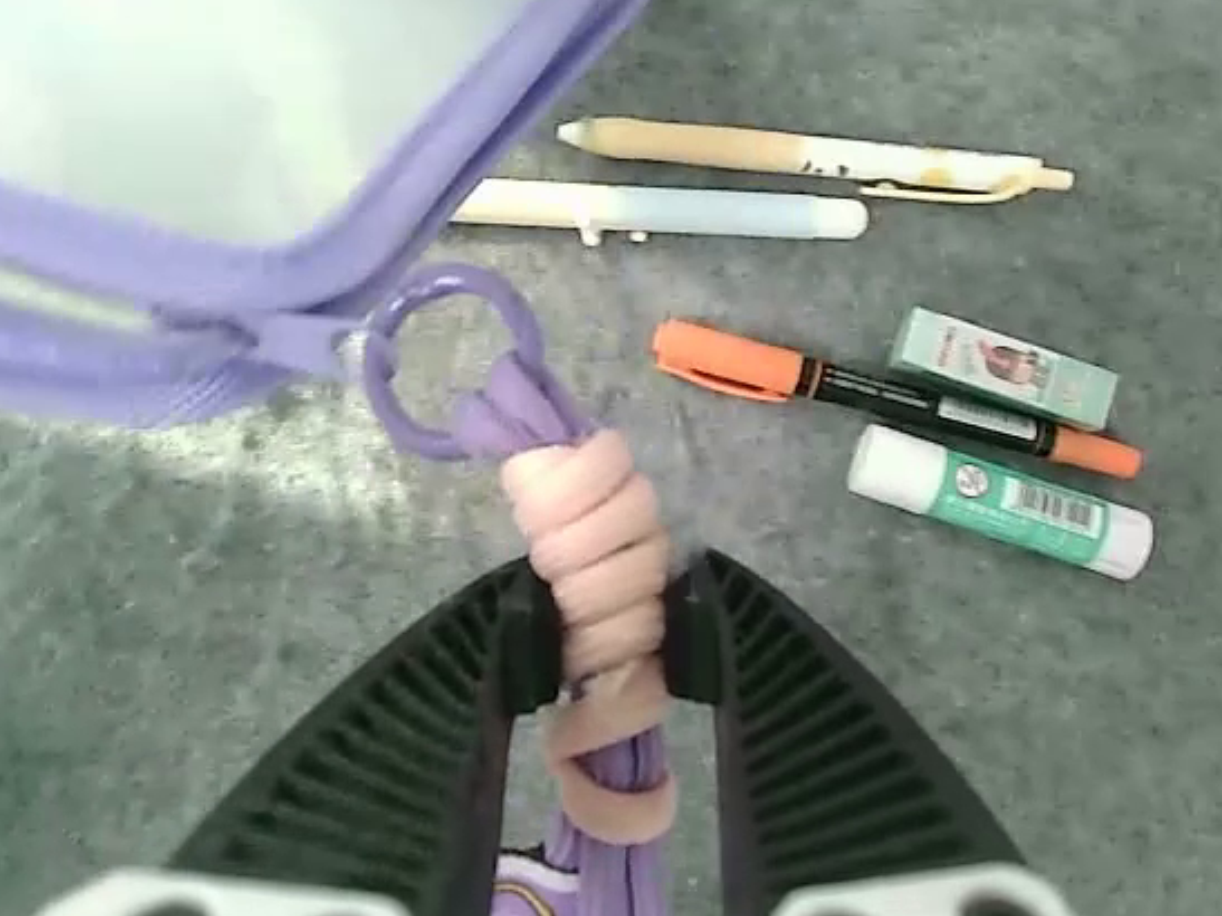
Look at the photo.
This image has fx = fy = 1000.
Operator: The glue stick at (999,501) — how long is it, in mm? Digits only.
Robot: 82
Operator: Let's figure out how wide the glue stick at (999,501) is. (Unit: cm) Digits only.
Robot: 1.9
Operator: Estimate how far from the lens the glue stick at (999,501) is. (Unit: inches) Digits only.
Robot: 10.5
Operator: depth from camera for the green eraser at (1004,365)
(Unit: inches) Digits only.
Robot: 10.6
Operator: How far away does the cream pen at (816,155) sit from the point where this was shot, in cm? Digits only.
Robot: 28.1
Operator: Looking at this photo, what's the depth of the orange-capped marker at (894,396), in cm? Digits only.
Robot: 27.6
